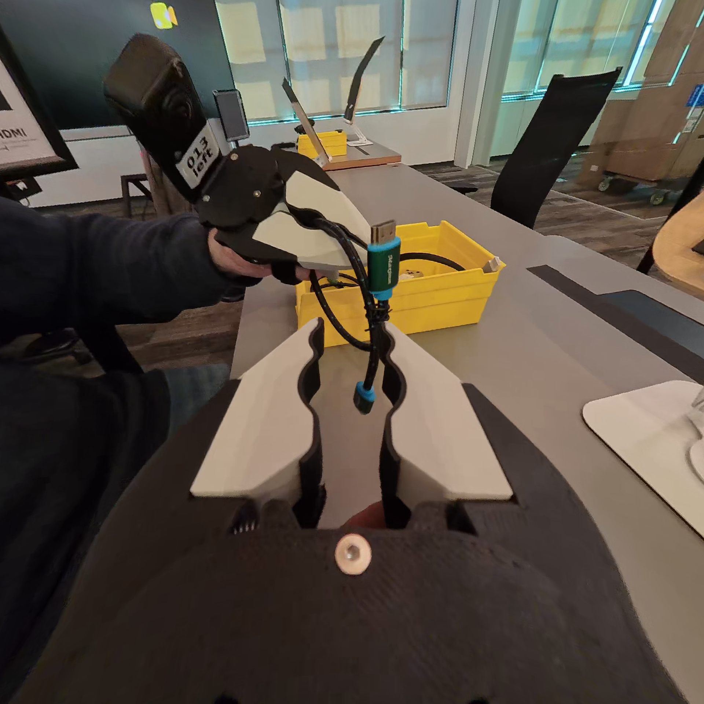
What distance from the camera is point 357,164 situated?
1622 millimetres

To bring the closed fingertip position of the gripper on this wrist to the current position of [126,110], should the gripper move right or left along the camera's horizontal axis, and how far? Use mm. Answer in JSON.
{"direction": "left", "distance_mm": 119}

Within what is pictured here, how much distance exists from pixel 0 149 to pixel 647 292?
1126 mm

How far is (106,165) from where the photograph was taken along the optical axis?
3546 millimetres

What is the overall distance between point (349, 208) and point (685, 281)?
0.28m

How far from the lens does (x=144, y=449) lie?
31.7cm

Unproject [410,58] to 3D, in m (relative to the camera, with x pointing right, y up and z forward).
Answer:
(0.780, 3.894, 3.914)

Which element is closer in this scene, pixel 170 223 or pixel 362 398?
pixel 362 398

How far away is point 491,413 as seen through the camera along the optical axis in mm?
83

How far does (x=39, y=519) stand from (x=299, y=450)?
0.28 meters

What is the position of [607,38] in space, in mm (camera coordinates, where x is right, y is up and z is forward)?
(3403, 4170, 3931)

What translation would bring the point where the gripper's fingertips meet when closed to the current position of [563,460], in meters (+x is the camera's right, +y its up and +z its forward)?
(0.211, -0.123, 0.142)

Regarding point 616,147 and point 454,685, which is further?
point 616,147

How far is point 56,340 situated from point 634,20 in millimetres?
7109

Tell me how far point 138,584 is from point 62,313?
45.0 cm

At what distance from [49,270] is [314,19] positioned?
198.03 inches

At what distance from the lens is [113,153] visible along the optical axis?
349.0cm

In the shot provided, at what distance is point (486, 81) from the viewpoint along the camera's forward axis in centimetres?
397.4

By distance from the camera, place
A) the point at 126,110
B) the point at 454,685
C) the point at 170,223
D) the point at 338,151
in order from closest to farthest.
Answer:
the point at 454,685
the point at 126,110
the point at 170,223
the point at 338,151

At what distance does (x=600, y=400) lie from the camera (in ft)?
1.12

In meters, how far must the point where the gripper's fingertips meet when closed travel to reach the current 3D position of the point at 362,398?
0.06

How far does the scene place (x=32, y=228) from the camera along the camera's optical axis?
12.42 inches

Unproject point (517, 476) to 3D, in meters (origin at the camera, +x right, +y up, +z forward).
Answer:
(0.037, -0.028, 0.066)

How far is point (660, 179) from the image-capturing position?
271.9cm

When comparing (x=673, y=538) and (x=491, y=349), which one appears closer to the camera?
(x=673, y=538)

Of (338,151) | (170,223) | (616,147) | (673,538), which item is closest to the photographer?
(673,538)

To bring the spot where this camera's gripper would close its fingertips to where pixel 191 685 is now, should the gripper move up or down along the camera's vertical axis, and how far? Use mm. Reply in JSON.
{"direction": "down", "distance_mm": 57}
